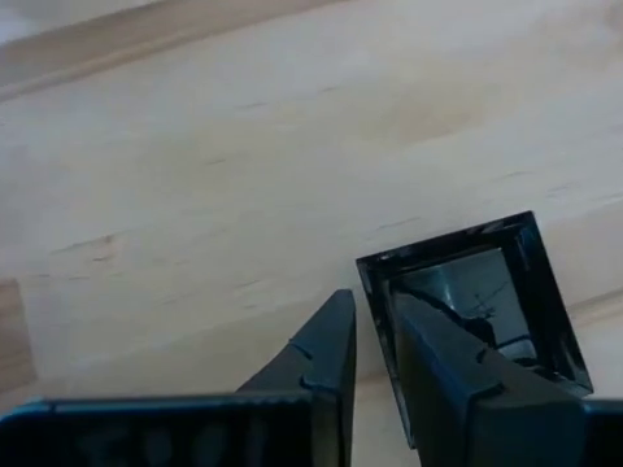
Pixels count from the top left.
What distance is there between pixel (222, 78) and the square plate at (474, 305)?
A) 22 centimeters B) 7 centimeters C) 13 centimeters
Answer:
C
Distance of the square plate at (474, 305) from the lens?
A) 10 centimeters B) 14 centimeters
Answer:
B
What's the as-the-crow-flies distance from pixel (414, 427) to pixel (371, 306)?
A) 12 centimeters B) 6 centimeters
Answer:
B
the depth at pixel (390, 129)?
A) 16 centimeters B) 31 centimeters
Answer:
A
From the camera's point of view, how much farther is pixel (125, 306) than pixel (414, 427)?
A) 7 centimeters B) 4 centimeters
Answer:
A
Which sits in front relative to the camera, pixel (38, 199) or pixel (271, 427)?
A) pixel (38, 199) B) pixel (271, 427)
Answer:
B
